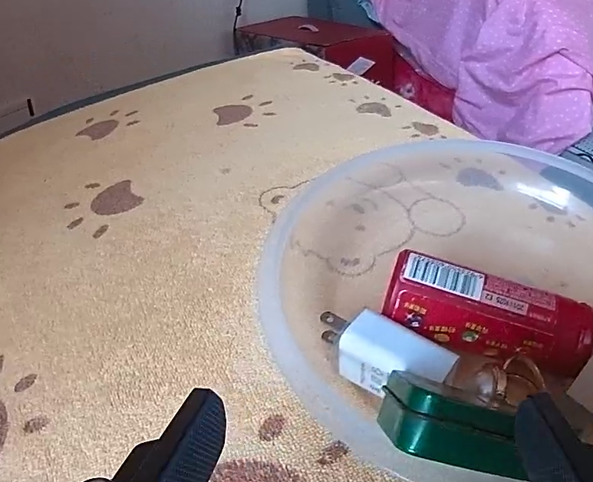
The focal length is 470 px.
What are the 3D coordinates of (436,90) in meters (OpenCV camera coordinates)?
(0.413, -0.461, 1.341)

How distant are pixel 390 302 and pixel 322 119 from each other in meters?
0.241

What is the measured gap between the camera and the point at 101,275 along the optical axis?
0.836 feet

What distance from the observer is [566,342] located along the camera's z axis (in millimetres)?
164

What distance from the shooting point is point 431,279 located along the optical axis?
181 mm

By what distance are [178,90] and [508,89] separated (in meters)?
0.916

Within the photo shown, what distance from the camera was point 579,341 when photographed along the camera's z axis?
0.163m

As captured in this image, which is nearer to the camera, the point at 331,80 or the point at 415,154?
the point at 415,154

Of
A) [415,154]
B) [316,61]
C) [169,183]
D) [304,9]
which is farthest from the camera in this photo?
[304,9]

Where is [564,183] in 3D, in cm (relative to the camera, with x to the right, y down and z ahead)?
(16.7, -3.9, 26.3)

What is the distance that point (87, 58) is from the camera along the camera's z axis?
1.417 meters

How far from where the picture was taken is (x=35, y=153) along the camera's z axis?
0.389 metres

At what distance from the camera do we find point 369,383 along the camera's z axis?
171 mm

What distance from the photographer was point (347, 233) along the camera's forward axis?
268 mm

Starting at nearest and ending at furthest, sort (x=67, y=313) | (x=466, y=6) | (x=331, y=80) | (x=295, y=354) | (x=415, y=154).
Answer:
(x=295, y=354)
(x=67, y=313)
(x=415, y=154)
(x=331, y=80)
(x=466, y=6)

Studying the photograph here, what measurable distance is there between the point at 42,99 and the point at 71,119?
121.2 centimetres

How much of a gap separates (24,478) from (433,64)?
4.543 ft

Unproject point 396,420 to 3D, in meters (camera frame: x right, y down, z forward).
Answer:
(0.027, 0.049, 0.121)

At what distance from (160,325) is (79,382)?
5.0 cm

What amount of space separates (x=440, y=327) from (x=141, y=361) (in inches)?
5.29

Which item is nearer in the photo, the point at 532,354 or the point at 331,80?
the point at 532,354

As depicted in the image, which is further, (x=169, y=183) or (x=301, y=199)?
(x=169, y=183)

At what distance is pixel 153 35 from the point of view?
1.489 m
